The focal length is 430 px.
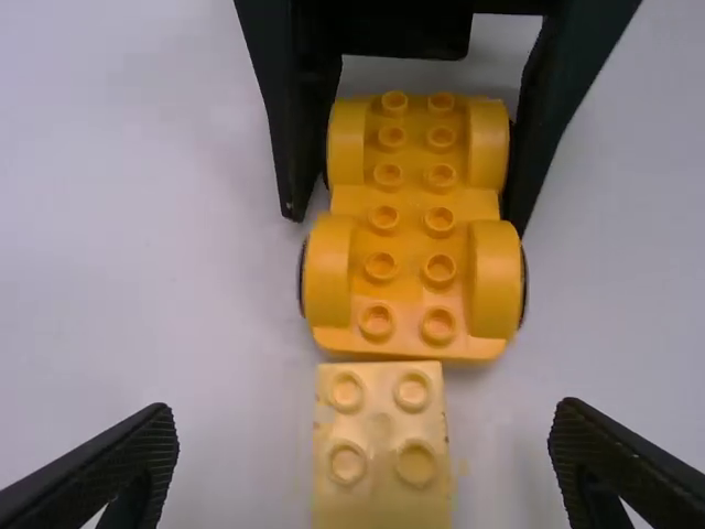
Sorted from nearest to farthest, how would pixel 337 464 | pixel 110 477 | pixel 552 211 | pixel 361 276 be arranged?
pixel 110 477
pixel 337 464
pixel 361 276
pixel 552 211

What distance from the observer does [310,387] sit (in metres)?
0.127

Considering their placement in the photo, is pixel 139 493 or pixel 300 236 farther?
pixel 300 236

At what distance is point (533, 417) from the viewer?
119 millimetres

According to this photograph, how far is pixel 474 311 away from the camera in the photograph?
0.107m

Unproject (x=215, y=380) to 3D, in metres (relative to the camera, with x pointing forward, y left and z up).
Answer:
(0.130, 0.044, -0.034)

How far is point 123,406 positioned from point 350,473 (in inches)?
2.98

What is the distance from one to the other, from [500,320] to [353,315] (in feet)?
0.123

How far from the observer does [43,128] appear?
0.619 feet

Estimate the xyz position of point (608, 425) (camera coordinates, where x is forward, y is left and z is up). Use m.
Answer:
(0.077, -0.044, -0.028)

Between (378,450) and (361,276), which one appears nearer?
(378,450)

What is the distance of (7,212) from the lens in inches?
6.57

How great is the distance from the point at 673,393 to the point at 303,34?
14.9cm

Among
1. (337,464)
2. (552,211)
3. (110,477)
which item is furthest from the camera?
(552,211)

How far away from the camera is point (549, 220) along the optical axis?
14.8cm

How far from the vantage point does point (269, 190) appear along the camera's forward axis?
16.3 centimetres

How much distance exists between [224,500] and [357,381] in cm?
5.0

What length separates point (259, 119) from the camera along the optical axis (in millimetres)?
182

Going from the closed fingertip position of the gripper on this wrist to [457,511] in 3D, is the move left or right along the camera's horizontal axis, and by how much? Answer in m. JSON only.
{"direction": "right", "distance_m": 0.024}

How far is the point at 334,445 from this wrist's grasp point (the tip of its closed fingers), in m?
0.010

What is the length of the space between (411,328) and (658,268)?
88 mm

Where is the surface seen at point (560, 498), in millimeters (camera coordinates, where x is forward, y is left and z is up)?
(109, -51, -59)

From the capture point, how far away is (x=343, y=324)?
4.43 inches

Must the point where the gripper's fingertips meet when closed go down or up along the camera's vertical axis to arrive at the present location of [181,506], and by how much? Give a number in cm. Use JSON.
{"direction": "down", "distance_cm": 2.9}

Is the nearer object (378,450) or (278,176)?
(378,450)

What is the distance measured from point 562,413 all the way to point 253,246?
0.355ft

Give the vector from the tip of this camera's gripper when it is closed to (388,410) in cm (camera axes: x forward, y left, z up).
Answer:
(0.8, -0.6, 0.1)
